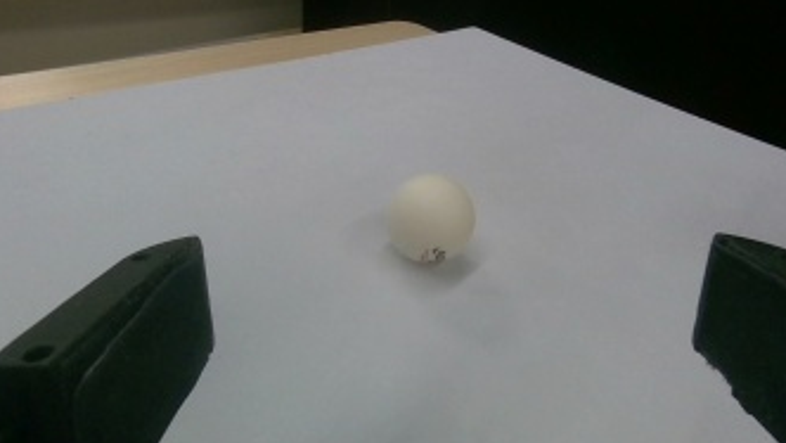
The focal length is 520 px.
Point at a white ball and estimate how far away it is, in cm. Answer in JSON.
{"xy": [432, 216], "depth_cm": 21.6}
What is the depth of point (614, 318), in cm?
22.7
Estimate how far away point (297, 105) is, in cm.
35.0
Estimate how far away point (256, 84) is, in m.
0.368
